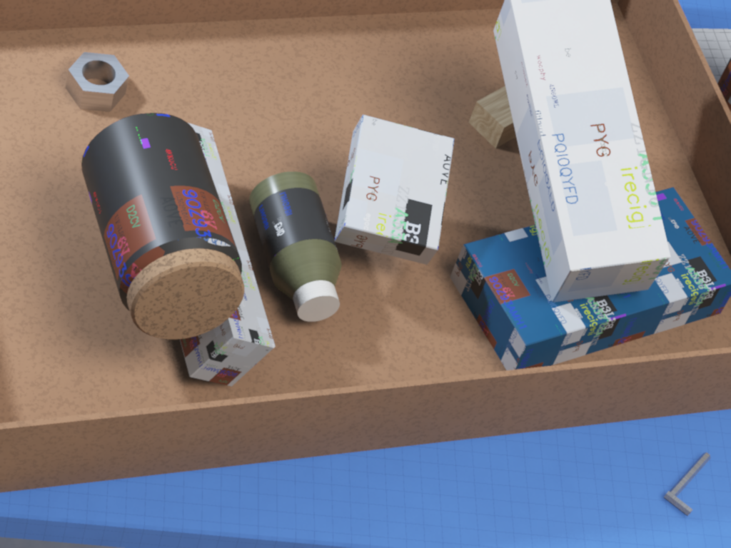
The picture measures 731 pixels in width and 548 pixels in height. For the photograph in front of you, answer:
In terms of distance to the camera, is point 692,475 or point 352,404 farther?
point 692,475

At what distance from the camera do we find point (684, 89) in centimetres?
171.7

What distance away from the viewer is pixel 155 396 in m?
1.475

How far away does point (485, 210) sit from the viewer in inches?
64.66

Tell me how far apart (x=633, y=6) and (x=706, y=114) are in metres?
0.145

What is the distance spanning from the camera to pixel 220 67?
1.672 metres

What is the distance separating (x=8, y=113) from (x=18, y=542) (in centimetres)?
86.8

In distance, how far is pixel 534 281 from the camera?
155.6cm

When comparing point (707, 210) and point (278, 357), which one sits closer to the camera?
point (278, 357)

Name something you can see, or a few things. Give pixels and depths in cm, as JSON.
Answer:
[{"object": "nut", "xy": [99, 70], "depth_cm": 163.0}, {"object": "box", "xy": [580, 147], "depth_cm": 152.1}]

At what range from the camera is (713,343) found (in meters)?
1.611

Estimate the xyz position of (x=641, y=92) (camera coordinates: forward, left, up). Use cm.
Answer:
(175.6, -22.0, 14.5)

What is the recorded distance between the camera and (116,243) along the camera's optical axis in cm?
142.0

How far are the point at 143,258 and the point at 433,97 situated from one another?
382 mm

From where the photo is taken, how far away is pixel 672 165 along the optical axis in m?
1.713

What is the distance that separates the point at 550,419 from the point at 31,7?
1.612 feet

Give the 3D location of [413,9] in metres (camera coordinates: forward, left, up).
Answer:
(1.751, -0.038, 0.210)

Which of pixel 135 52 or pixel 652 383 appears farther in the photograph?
pixel 135 52
